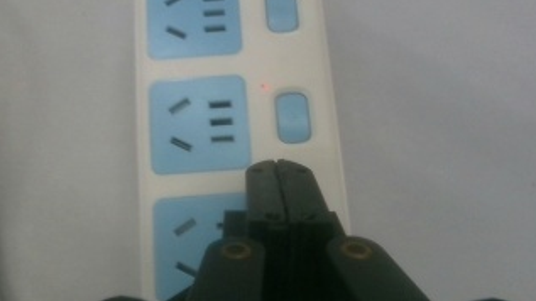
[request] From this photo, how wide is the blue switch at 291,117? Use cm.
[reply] 1.1cm
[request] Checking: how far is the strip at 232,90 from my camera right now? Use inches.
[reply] 5.1in
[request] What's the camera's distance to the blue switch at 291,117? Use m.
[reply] 0.128m
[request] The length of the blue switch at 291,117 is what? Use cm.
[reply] 1.8cm
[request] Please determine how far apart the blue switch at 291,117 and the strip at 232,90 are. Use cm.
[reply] 2.3cm
